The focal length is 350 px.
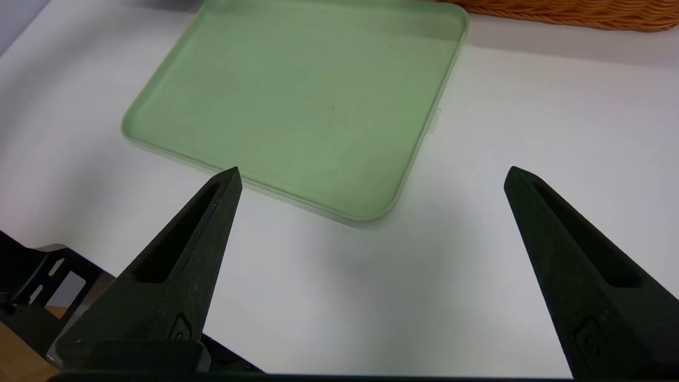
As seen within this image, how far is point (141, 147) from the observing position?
16.99 inches

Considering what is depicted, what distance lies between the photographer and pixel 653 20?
0.980 ft

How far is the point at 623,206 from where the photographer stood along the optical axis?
261 mm

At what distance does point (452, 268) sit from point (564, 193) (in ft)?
0.356

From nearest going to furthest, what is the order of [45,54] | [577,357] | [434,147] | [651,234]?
[577,357], [651,234], [434,147], [45,54]

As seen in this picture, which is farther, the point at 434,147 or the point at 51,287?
the point at 51,287

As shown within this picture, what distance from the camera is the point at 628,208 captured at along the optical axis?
0.851 feet

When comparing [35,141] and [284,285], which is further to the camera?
[35,141]

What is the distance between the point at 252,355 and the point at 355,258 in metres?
0.120

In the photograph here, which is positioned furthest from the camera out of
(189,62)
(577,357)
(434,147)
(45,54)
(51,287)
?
(45,54)

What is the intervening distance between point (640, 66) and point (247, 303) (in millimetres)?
409

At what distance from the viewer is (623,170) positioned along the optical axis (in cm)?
27.1

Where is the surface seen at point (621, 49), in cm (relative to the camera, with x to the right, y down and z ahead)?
(25.7, -13.3, 31.4)

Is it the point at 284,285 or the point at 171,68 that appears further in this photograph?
the point at 171,68

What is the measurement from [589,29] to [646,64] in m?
0.061

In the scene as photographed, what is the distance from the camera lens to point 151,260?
8.0cm

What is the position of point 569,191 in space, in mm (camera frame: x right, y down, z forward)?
(183, -1, 276)

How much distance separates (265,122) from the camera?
0.390 m

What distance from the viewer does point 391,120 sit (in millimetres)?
345

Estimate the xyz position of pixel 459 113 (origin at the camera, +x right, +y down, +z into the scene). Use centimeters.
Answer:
(11.2, -7.7, 33.1)

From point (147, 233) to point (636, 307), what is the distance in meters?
0.410

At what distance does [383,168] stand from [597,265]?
25.0 cm

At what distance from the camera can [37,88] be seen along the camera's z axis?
0.556 m
